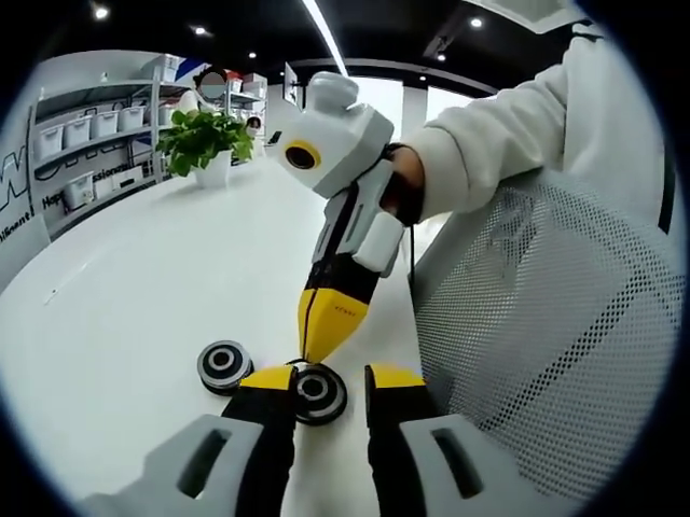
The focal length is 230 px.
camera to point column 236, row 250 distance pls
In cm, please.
31.1 centimeters
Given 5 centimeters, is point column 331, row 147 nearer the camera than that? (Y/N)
N
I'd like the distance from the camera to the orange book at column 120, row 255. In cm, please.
no orange book in view
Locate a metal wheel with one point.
column 320, row 395
